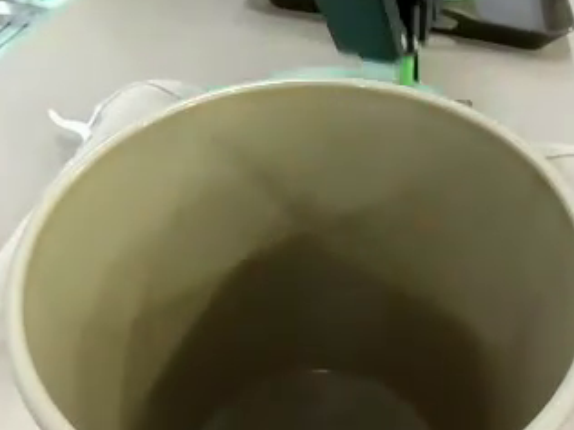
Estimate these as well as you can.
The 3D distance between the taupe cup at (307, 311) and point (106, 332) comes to 5.2 cm.
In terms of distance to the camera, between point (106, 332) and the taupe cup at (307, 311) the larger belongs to the taupe cup at (307, 311).
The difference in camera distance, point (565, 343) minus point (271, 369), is -7.3 cm.
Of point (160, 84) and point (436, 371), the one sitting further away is point (160, 84).
